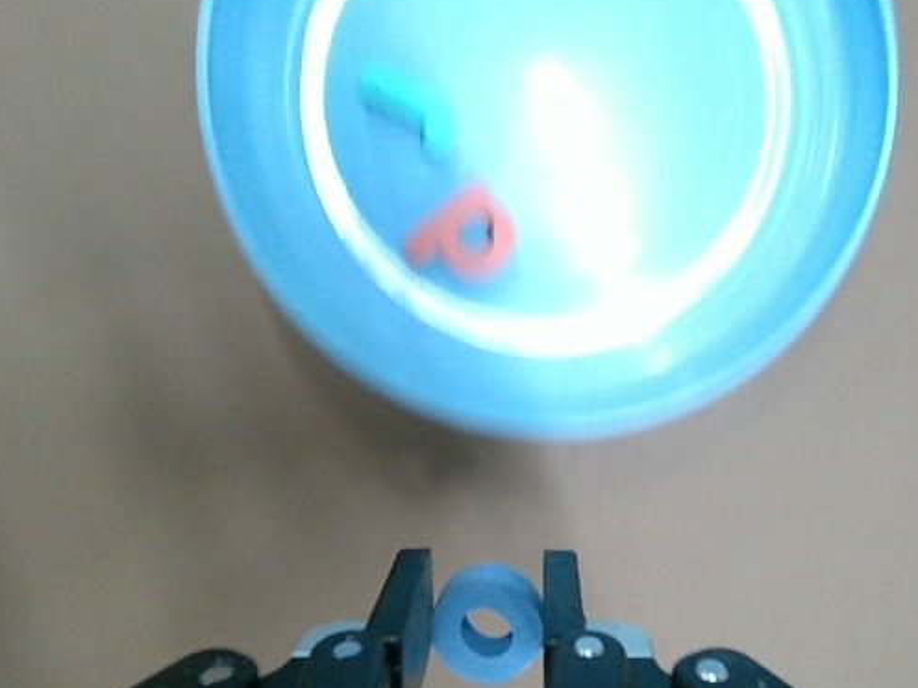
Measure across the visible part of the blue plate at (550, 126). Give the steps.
Physical size ≈ 19.4 cm
Edge pixels: (208, 152), (887, 152)
Size in the image = 887 − 208 = 679 px
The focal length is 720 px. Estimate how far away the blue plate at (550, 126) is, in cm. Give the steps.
Depth = focal length × physical size / size in the image = 720 × 19.4 / 679 = 20.6 cm
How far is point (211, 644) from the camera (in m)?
0.233
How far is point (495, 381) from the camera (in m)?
0.217
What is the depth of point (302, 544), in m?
0.233
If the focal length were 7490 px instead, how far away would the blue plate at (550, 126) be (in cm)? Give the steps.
Depth = focal length × physical size / size in the image = 7490 × 19.4 / 679 = 214.0 cm
